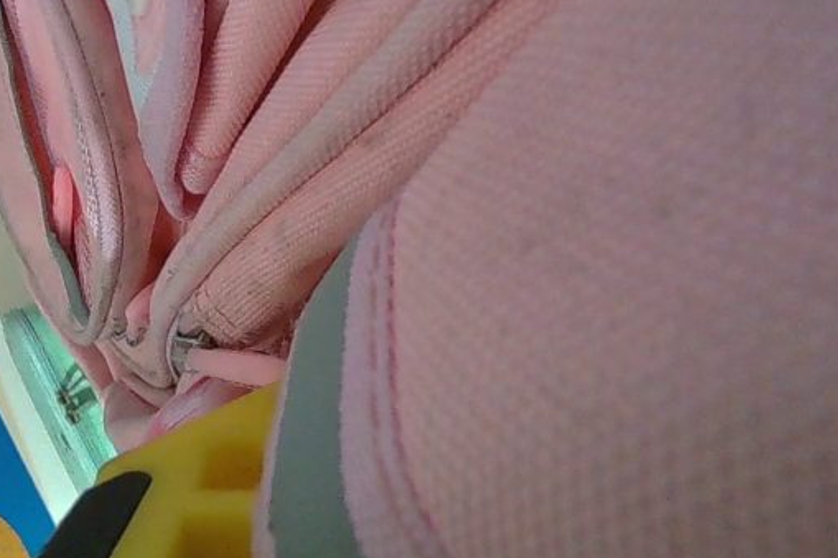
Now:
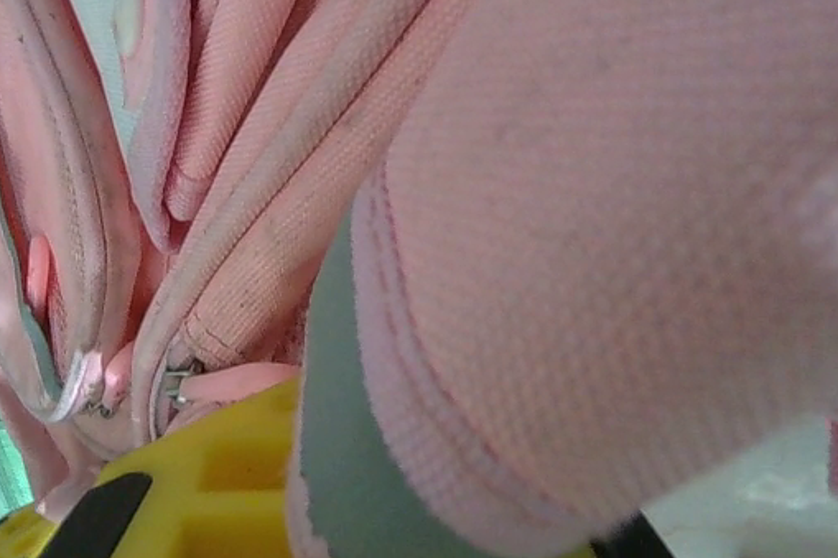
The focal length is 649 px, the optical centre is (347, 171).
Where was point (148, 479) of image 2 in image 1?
on the gripper
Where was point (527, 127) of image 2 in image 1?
moved
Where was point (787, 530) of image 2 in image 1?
out of view
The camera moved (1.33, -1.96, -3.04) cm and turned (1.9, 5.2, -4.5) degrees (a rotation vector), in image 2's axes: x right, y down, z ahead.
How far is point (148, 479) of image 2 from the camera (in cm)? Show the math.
Match in image 1: it moves with the camera, so can't triangulate
Depth ≈ 6.2 cm
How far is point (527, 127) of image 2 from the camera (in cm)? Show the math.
Match in image 1: it moved, so can't triangulate
Depth ≈ 6.0 cm
